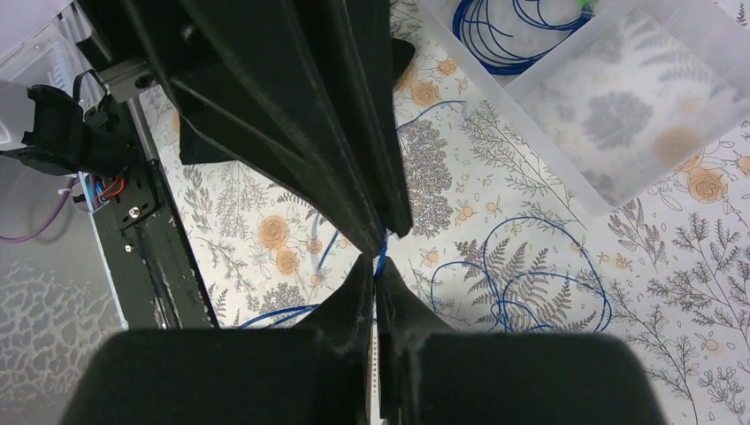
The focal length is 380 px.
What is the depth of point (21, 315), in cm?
55.4
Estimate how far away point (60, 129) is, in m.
0.424
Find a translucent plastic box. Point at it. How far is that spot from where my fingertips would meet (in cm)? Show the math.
Where the fingertips would meet: pixel (376, 264), depth: about 14.9 cm
Translucent plastic box: pixel (631, 96), depth: about 37.2 cm
Forward = object depth - fingertip depth = 37.2 - 14.9 = 22.3 cm
Right of the fingertips: about 25.0 cm
Down from the fingertips: about -13.6 cm
Total distance = sqrt(forward^2 + right^2 + down^2) = sqrt(22.3^2 + 25.0^2 + (-13.6)^2) = 36.2 cm
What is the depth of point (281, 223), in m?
0.460
